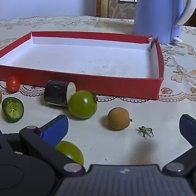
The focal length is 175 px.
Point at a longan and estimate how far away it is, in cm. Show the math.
Location: (118, 118)
Edges: (114, 107), (122, 129)
Size in the image = √((122 − 114)² + (129 − 107)²) = 23 px
Real size ≈ 2.7 cm
Distance = focal length × real size ÷ size in the image = 175 × 2.7 ÷ 23 = 20.5 cm
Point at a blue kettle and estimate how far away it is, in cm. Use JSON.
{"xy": [167, 2], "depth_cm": 43.0}
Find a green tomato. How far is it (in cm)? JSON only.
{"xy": [70, 152], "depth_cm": 13.4}
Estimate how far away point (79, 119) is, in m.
0.207
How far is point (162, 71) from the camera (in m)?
0.267
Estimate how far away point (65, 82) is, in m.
0.218
